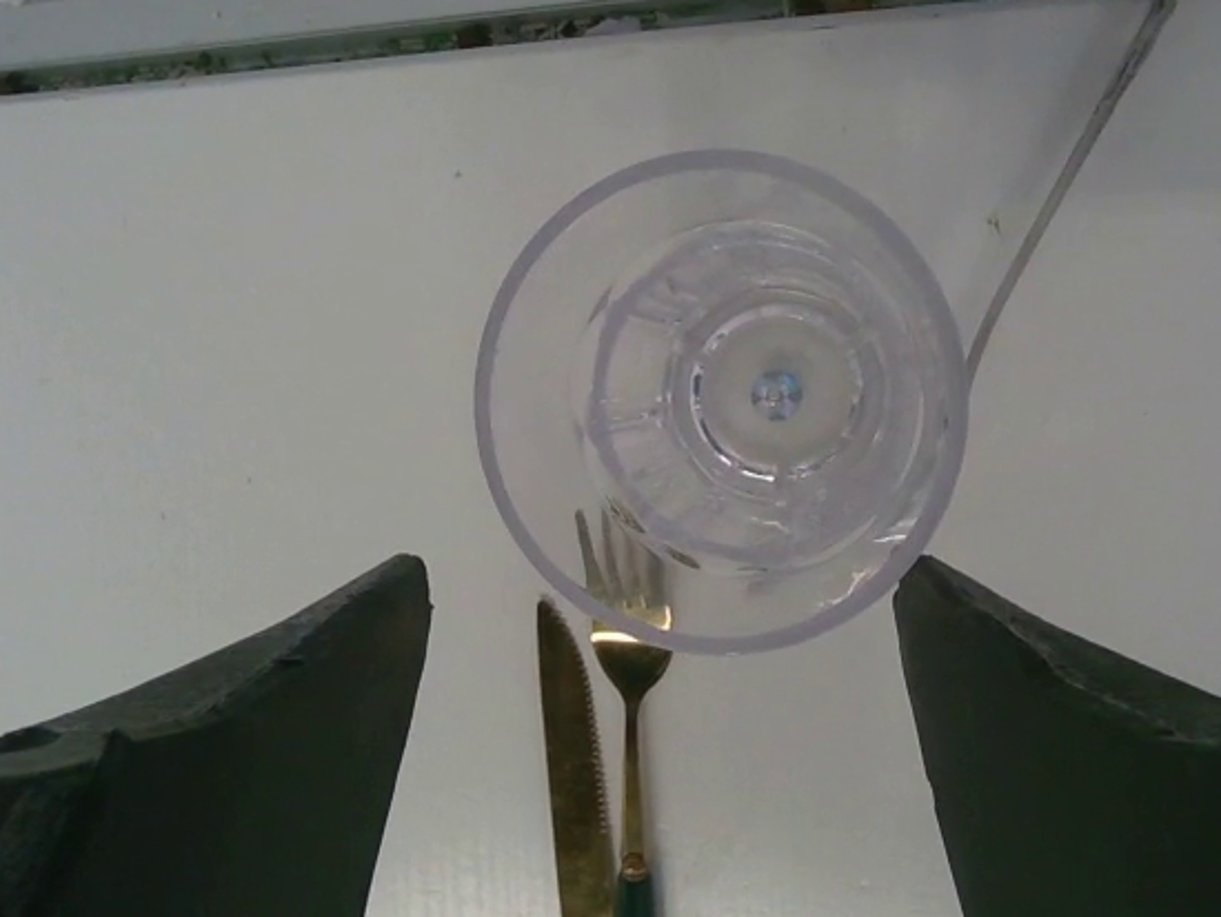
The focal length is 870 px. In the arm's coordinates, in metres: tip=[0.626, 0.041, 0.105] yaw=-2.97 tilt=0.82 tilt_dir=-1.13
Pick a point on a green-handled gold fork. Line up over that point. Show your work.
Green-handled gold fork: at (622, 573)
Where the gripper would land: (749, 497)
Error right in the picture ≈ -0.037 m
Error up in the picture ≈ -0.024 m
Picture right, in the arm's axes = (cos(yaw), sin(yaw)) = (cos(-2.97), sin(-2.97)) = (-0.985, -0.171)
Picture up, in the arm's axes = (-sin(yaw), cos(yaw)) = (0.171, -0.985)
Move = error right × picture right + error up × picture up = -0.037 × (-0.985, -0.171) + (-0.024) × (0.171, -0.985) = (0.032, 0.030) m
Goal = tip + move = (0.626, 0.041) + (0.032, 0.030) = (0.658, 0.071) m
Length of the move = √(0.032² + 0.030²) = 0.044 m
Already lined up (within 0.02 m)? 0.044 ≥ 0.02, so no
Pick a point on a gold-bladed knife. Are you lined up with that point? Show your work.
Gold-bladed knife: at (567, 707)
Where the gripper would land: (749, 497)
Error right in the picture ≈ -0.054 m
Error up in the picture ≈ -0.065 m
Picture right, in the arm's axes = (cos(yaw), sin(yaw)) = (cos(-2.97), sin(-2.97)) = (-0.985, -0.171)
Picture up, in the arm's axes = (-sin(yaw), cos(yaw)) = (0.171, -0.985)
Move = error right × picture right + error up × picture up = -0.054 × (-0.985, -0.171) + (-0.065) × (0.171, -0.985) = (0.042, 0.073) m
Goal = tip + move = (0.626, 0.041) + (0.042, 0.073) = (0.668, 0.114) m
Length of the move = √(0.042² + 0.073²) = 0.084 m
Lined up (within 0.02 m)? 0.084 ≥ 0.02, so no
